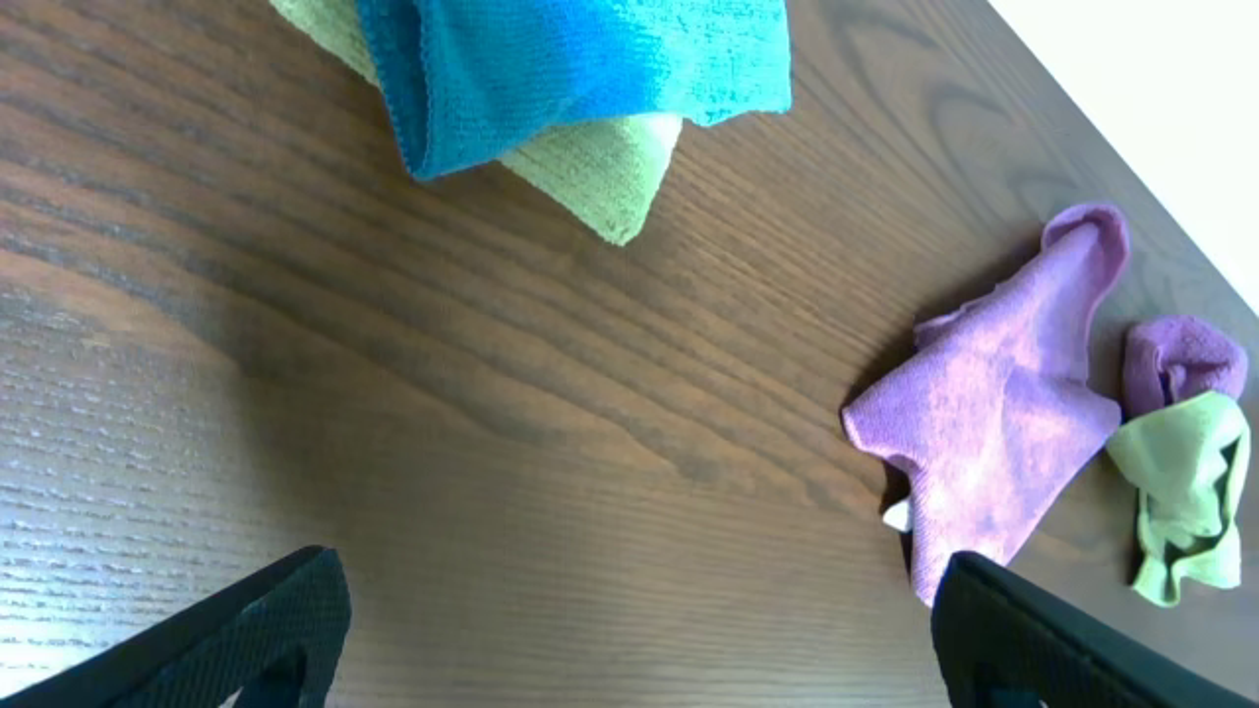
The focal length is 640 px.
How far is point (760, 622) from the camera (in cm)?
28.9
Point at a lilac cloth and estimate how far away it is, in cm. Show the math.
Position in the image: (1183, 356)
Endpoints: (1174, 317), (1189, 398)
Apparent span = √((1189 - 1174)² + (398 - 317)²) = 82 px
True span ≈ 6.9 cm
Depth = focal length × true span / apparent span = 640 × 6.9 / 82 = 53.9 cm
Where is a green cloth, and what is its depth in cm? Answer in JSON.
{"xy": [1177, 451], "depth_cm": 49.4}
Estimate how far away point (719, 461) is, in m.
0.277
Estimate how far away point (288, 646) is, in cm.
8.1
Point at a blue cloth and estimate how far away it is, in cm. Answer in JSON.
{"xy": [500, 69], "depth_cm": 16.0}
